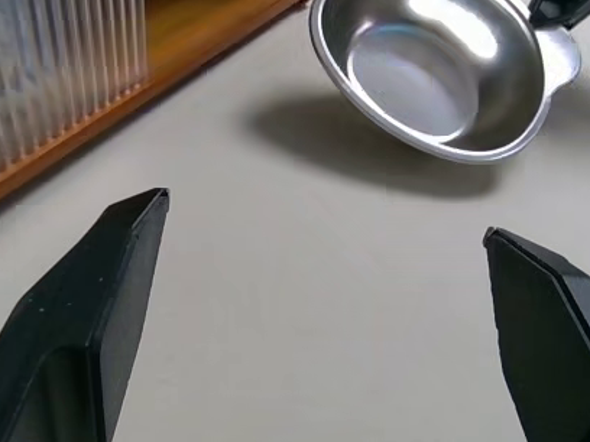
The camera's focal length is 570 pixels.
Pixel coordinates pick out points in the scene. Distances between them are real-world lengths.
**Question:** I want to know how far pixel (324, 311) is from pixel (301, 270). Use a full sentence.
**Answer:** Measured point to point, pixel (324, 311) and pixel (301, 270) are 2.4 cm apart.

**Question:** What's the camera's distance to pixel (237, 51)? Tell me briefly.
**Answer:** The distance between the lens and pixel (237, 51) is 40.0 cm.

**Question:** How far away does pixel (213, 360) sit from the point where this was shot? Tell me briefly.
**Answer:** The range from the camera to pixel (213, 360) is 22.0 cm.

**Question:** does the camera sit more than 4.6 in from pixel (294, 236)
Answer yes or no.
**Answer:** yes

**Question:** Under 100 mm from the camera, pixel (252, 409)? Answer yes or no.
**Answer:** no

